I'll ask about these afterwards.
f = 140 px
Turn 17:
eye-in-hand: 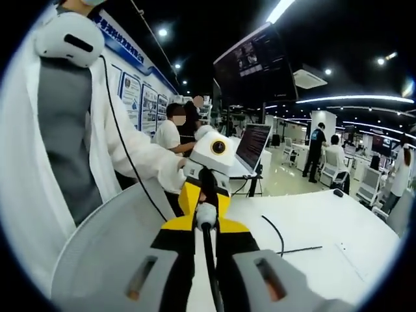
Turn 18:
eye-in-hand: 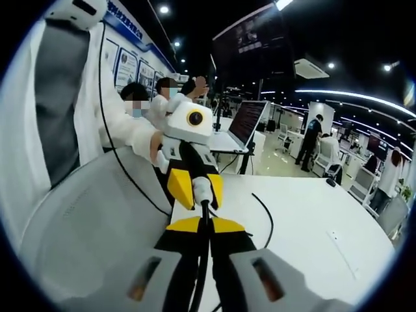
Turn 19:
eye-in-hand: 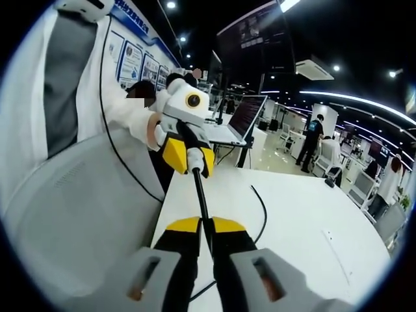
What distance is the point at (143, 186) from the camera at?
0.33 m.
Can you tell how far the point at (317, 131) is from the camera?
2.46 m.
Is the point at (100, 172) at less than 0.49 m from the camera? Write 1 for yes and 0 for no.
1
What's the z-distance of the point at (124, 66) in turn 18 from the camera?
1.50 m.
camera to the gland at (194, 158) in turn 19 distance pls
0.16 m.
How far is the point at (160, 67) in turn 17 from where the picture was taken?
2.80 m.
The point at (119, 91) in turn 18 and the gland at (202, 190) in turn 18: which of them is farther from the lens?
The point at (119, 91) in turn 18.
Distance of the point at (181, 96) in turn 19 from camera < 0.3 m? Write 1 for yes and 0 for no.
1
